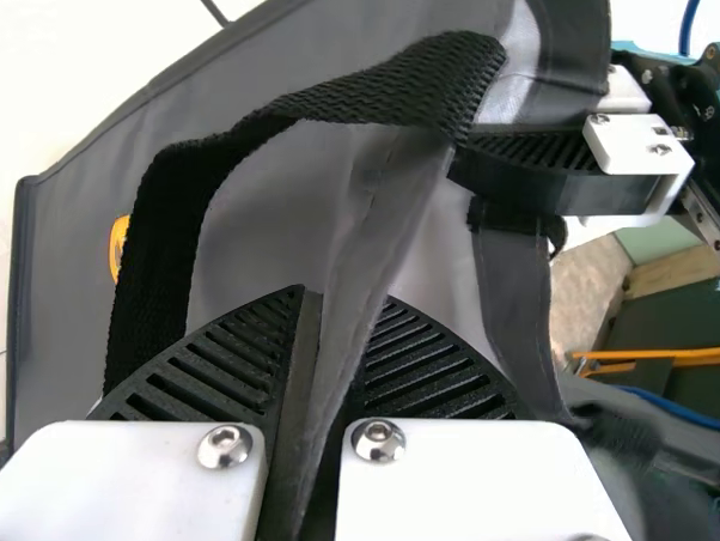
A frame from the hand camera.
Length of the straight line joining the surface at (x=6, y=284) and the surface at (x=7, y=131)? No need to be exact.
6 inches.
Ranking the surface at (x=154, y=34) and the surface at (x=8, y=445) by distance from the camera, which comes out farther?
The surface at (x=154, y=34).
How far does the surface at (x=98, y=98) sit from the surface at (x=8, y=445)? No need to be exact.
13 inches.
